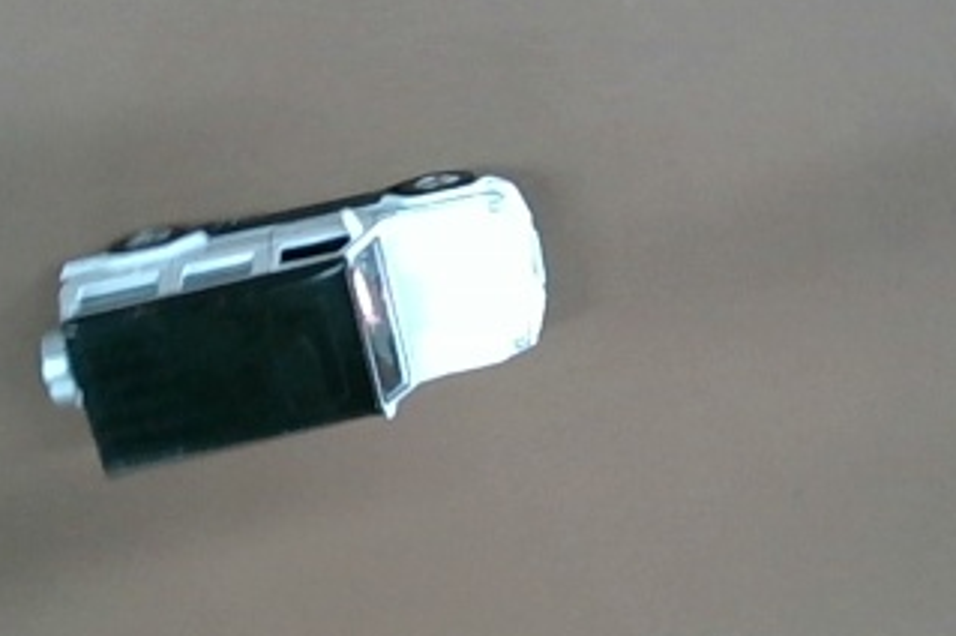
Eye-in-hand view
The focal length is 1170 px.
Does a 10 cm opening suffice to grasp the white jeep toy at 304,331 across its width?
yep

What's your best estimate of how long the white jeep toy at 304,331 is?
It measures roughly 13.2 cm.

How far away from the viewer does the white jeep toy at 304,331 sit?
Its depth is about 28.6 cm.

